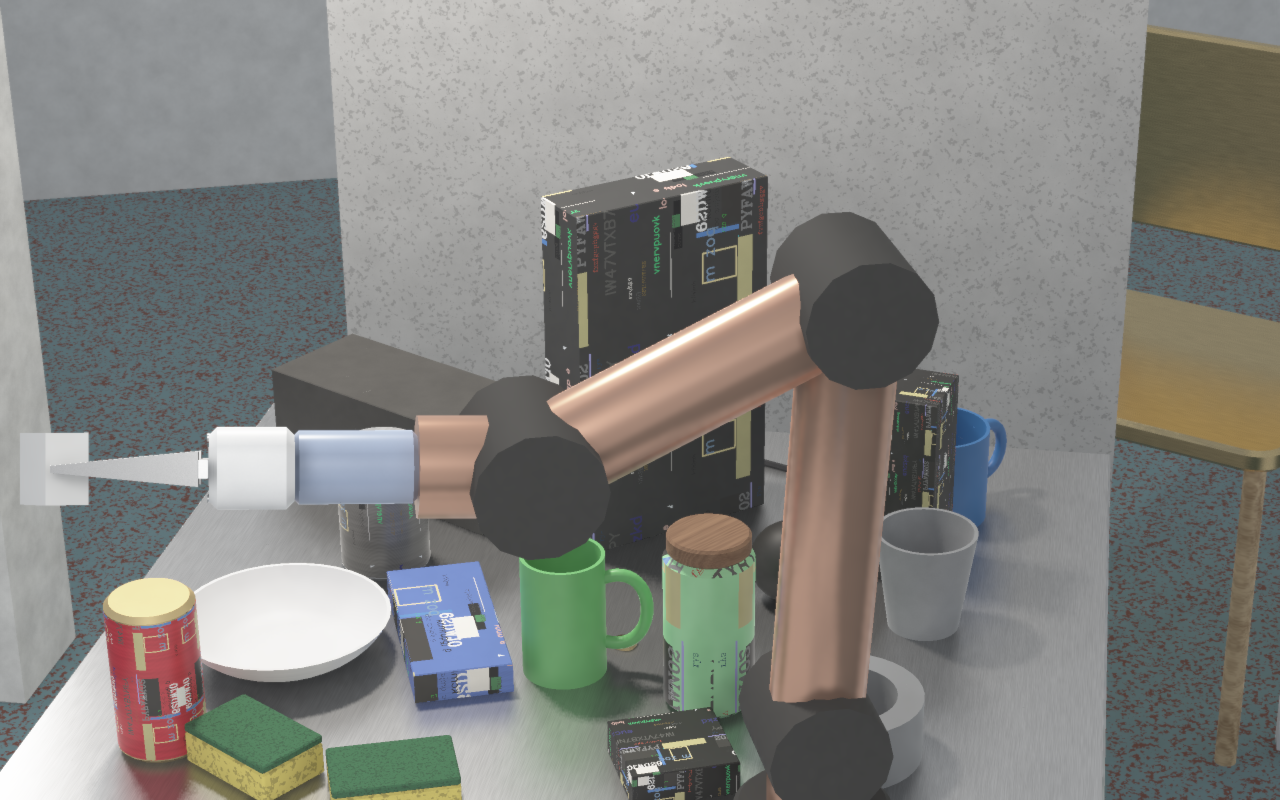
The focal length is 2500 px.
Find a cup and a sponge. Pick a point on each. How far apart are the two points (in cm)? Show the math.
Cup: at (926, 570), depth ≈ 193.2 cm
Sponge: at (395, 770), depth ≈ 176.4 cm
Offset across the image ≈ 41.5 cm
Depth offset = 193.2 - 176.4 = 16.8 cm
Distance = √(offset across the image² + depth offset²) = √(41.5² + 16.8²) = 44.8 cm
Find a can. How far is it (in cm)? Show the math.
Position in the image: (154, 666)
Edge pixels: (146, 578), (165, 761)
Size in pixels = √((165 - 146)² + (761 - 578)²) = 184 px
Actual size ≈ 13.4 cm
Depth = focal length · actual size / size in pixels = 2500 · 13.4 / 184 = 182.1 cm
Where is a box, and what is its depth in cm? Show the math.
Position in the image: (449, 632)
Edge pixels: (400, 644), (497, 619)
Size in pixels = √((497 - 400)² + (644 - 619)²) = 100 px
Actual size ≈ 8.0 cm
Depth = focal length · actual size / size in pixels = 2500 · 8.0 / 100 = 200.0 cm
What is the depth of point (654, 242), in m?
2.02
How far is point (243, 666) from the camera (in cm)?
193.6
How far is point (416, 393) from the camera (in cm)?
219.2
